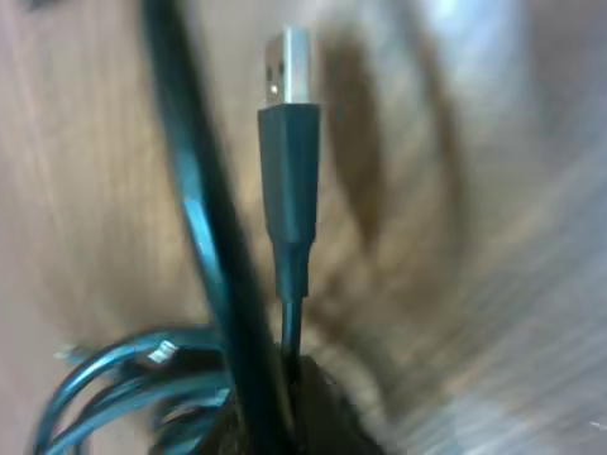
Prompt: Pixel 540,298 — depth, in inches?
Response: 3.8

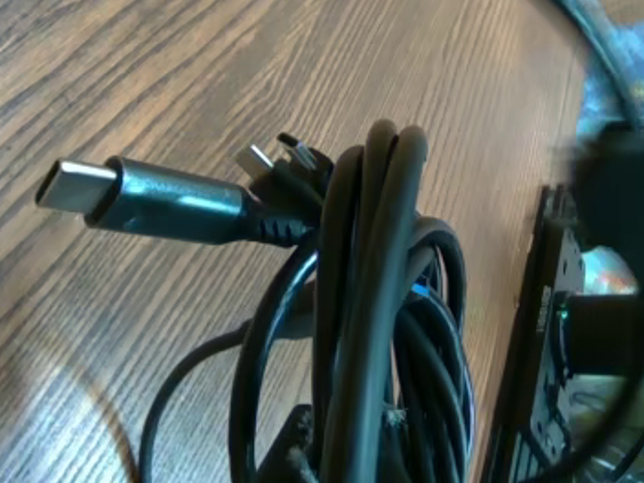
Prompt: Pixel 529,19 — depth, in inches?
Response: 22.5

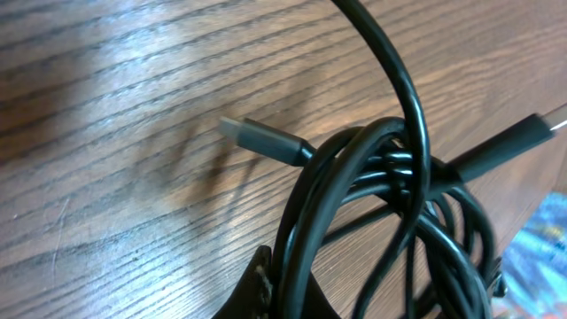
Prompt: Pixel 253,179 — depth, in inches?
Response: 5.9

